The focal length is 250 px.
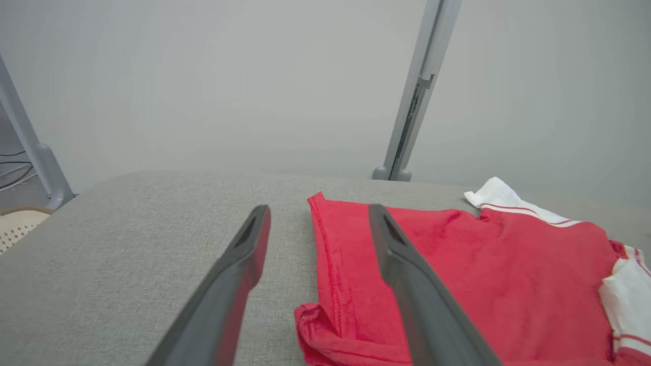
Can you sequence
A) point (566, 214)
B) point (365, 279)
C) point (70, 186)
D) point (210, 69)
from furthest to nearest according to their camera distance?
point (70, 186) → point (210, 69) → point (566, 214) → point (365, 279)

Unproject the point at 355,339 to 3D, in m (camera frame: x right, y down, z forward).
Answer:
(0.021, 0.102, 0.172)

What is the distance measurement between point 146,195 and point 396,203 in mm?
340

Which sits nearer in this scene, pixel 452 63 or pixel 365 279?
pixel 365 279

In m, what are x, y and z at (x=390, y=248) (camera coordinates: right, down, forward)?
(0.021, 0.018, 0.079)

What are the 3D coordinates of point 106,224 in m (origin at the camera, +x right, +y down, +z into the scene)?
(-0.247, 0.034, 0.270)

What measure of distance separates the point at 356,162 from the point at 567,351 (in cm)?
61.9

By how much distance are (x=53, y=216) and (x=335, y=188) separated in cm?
36.1

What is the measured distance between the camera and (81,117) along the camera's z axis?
63.1 centimetres

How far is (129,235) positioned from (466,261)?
0.353 m

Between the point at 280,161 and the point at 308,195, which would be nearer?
the point at 308,195

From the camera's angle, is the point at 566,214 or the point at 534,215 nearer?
the point at 534,215

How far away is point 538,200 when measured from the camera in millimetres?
430

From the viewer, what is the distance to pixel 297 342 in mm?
180

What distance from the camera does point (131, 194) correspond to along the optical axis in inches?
12.72

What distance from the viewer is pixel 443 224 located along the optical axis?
293 mm

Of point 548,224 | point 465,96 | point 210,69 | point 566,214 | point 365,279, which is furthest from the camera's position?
point 465,96

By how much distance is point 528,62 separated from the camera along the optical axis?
595mm

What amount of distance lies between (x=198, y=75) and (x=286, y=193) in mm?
457

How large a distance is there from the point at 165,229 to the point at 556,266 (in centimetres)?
42.1

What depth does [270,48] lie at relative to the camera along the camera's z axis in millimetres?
574

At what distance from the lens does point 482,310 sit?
0.207 metres

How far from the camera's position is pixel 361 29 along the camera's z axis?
0.564 m
